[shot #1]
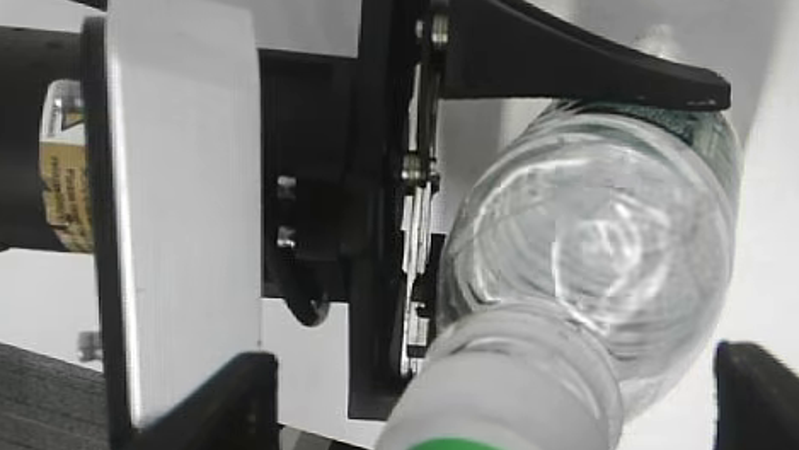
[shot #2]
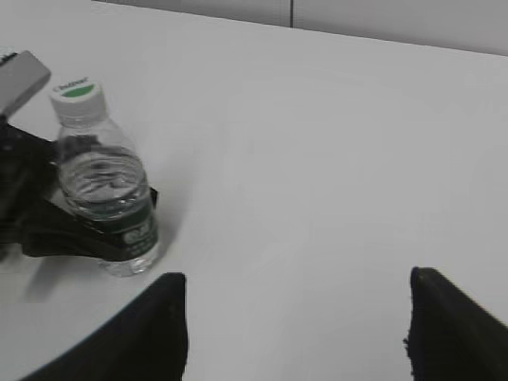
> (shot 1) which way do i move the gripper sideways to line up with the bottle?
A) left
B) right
B
